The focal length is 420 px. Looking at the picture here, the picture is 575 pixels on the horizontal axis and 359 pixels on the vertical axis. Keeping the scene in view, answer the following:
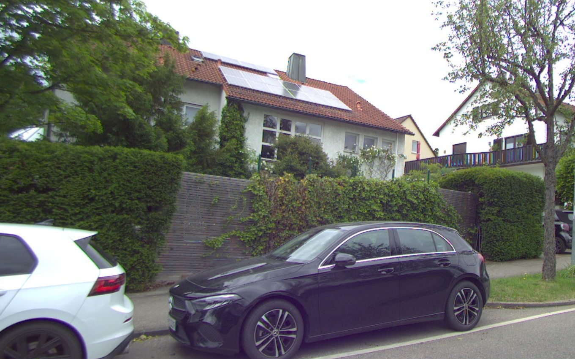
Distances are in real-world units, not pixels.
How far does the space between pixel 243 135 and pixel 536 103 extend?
11.3m

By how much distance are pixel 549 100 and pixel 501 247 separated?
4.84 m

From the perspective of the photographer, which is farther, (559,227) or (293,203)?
(559,227)

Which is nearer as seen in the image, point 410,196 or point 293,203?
point 293,203

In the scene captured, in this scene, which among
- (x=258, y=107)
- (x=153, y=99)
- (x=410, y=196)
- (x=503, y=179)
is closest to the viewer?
(x=410, y=196)

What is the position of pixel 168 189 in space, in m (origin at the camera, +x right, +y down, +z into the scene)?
(-2.16, 0.19, 7.97)

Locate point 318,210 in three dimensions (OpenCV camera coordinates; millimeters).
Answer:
(754, 717, 10089)

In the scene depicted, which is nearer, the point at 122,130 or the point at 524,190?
the point at 524,190

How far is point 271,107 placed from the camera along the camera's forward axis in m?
18.0

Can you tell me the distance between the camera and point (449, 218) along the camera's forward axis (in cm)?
1177

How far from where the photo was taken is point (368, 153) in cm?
1932

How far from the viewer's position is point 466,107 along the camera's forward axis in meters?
10.4

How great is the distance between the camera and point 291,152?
1571 centimetres

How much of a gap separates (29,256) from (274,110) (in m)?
14.7

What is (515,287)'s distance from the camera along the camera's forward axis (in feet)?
24.2

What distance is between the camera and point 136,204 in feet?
25.6

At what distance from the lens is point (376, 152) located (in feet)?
64.4

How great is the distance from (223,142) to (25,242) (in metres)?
12.2

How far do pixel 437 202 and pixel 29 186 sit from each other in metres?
9.53

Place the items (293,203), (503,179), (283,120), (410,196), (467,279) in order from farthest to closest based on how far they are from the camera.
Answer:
1. (283,120)
2. (503,179)
3. (410,196)
4. (293,203)
5. (467,279)

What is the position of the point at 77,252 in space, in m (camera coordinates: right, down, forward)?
(-1.88, 0.64, 3.98)

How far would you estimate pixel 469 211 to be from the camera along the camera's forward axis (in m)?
12.3

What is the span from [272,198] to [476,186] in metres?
6.75
